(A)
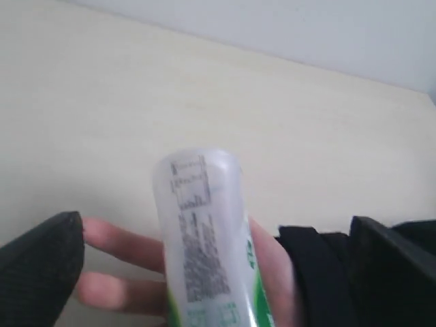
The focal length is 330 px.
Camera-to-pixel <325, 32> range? around 52.3 cm
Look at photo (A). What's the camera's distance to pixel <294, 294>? around 18.0 cm
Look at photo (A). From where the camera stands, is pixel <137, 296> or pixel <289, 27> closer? pixel <137, 296>
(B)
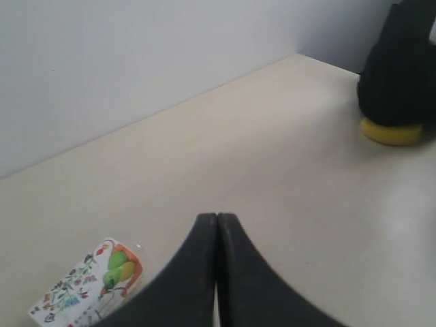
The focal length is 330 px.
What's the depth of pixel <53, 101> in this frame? around 61.8 cm
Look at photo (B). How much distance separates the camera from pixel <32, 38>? around 54.9 cm
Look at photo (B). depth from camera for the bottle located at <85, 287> around 37.1 cm
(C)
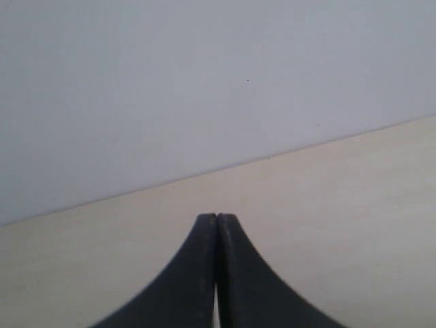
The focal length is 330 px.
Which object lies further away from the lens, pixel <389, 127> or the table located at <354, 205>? pixel <389, 127>
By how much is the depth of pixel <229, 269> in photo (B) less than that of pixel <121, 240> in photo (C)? 48.3 cm
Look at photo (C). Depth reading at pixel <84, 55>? around 44.3 cm
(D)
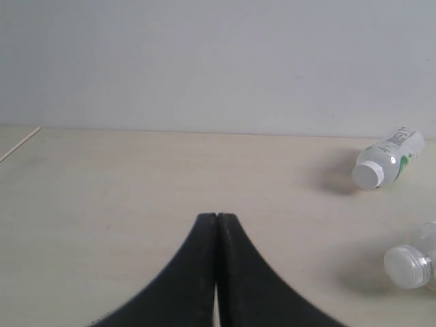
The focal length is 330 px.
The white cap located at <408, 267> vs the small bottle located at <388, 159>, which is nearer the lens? the white cap
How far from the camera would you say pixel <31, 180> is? around 53.1 cm
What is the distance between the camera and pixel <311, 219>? around 45.8 cm
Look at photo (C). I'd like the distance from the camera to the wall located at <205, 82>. around 48.6 cm
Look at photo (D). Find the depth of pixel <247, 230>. around 43.5 cm
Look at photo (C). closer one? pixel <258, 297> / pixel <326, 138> pixel <258, 297>
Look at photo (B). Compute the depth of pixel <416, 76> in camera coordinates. around 57.8 cm
